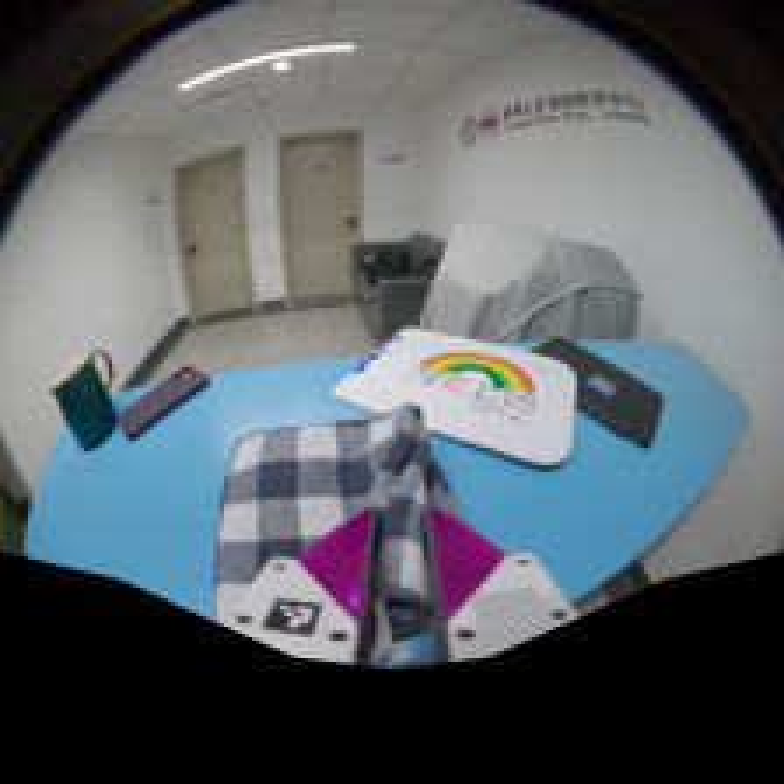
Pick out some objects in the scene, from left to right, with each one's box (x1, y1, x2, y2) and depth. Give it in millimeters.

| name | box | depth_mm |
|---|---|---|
| purple smartphone | [116, 368, 210, 441] | 390 |
| white rainbow bag | [332, 329, 578, 466] | 351 |
| gray sofa | [350, 231, 444, 343] | 1681 |
| black bag | [364, 248, 413, 284] | 2516 |
| gray fabric cover | [420, 224, 640, 340] | 754 |
| black laptop | [532, 336, 665, 448] | 375 |

